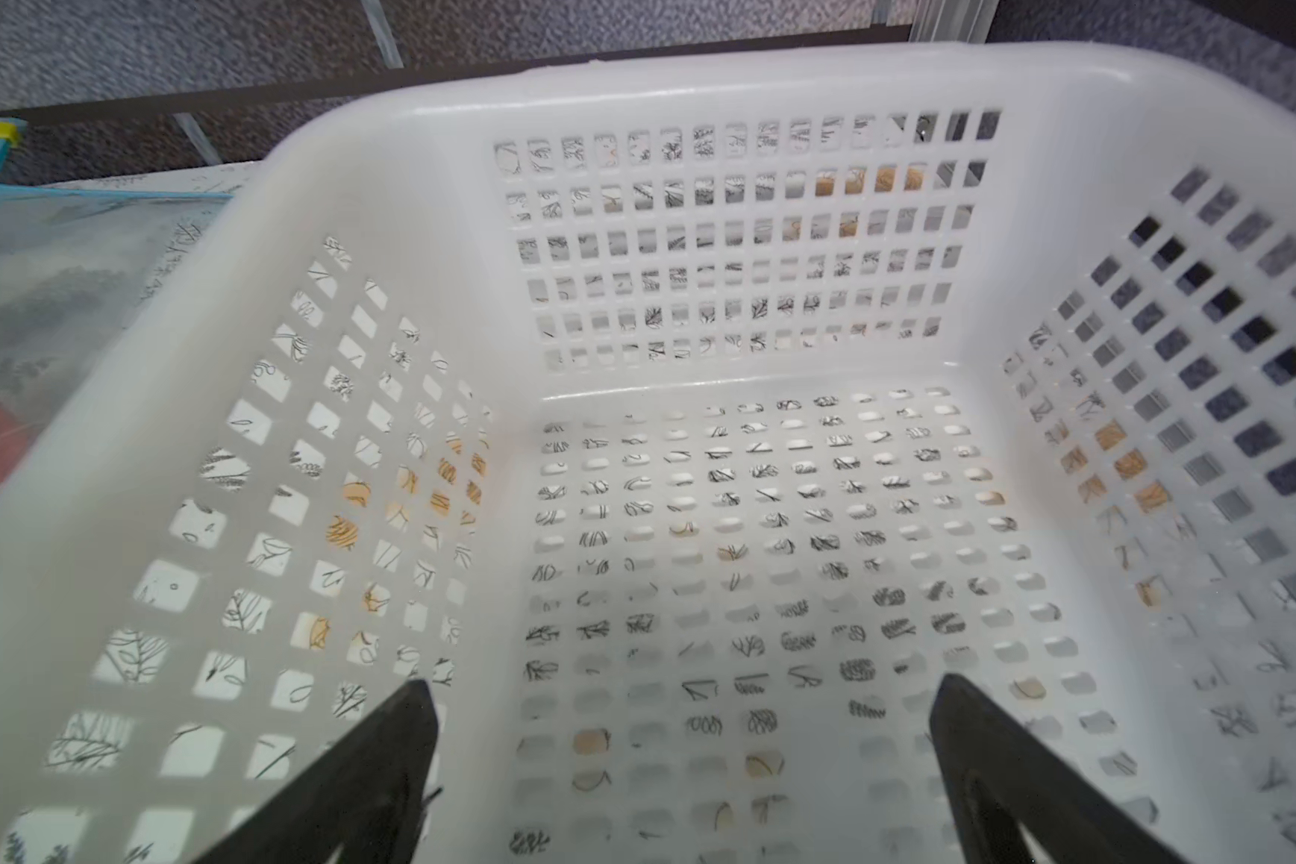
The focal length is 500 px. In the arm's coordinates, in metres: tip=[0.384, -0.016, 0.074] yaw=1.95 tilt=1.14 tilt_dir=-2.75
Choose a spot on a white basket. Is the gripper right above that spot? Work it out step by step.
White basket: pixel (730, 77)
Going straight down, the gripper lands at: (688, 754)
Gap right in the picture ~ 0.017 m
Gap up in the picture ~ 0.169 m
Picture right, in the arm's axes = (cos(yaw), sin(yaw)) = (cos(1.95), sin(1.95)) = (-0.370, 0.929)
Picture up, in the arm's axes = (-sin(yaw), cos(yaw)) = (-0.929, -0.370)
Move = gap right * picture right + gap up * picture up = 0.017 * (-0.370, 0.929) + 0.169 * (-0.929, -0.370) = (-0.163, -0.047) m
Target = tip + move = (0.384, -0.016) + (-0.163, -0.047) = (0.221, -0.063) m
Distance to move = sqrt((-0.163)**2 + (-0.047)**2) = 0.170 m
Lined up (within 0.02 m)? 0.170 >= 0.02, so no
